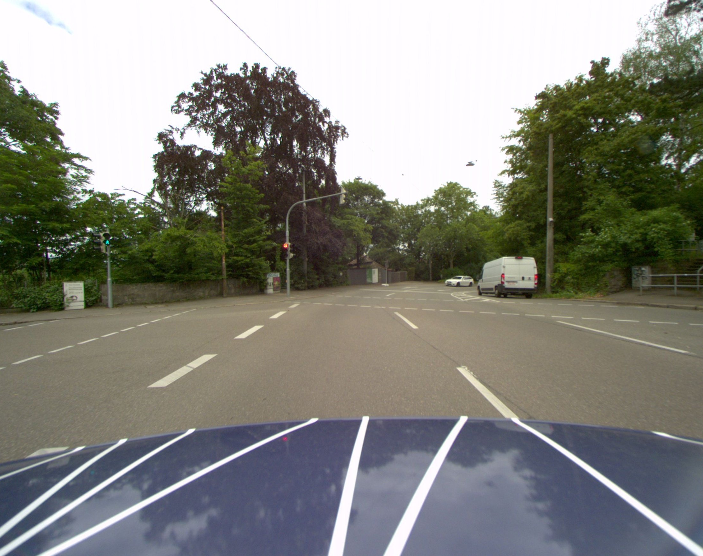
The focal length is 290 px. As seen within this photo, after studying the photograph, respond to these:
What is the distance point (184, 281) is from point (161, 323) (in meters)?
5.55

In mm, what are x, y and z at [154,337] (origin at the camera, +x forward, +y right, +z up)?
(8212, -5314, -1590)

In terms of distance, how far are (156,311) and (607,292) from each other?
70.2 ft

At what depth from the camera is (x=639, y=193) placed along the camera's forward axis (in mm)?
16247

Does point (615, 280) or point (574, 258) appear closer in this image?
point (615, 280)

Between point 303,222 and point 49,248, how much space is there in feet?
43.2

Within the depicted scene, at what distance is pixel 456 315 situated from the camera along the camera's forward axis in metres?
10.3

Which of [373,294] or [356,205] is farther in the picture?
[356,205]

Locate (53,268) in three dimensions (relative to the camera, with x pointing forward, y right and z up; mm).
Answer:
(14672, -14203, 469)

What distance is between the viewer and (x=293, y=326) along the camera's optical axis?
29.2ft

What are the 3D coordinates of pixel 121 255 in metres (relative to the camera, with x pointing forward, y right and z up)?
(14.01, -10.57, 1.04)

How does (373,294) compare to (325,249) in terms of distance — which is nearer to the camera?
(373,294)

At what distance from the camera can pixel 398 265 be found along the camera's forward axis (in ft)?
166

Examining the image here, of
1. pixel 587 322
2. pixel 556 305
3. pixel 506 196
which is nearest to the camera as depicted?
pixel 587 322

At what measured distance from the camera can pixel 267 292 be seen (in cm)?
1934

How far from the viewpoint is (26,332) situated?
9600mm

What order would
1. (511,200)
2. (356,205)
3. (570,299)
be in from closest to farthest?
(570,299) < (511,200) < (356,205)

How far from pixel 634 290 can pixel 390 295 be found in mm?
13252

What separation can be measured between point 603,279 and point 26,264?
26.5 m

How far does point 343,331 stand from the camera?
800cm

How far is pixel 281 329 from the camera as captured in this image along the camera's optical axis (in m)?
8.53

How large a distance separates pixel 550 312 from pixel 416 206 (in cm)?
4304

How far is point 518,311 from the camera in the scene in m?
10.8
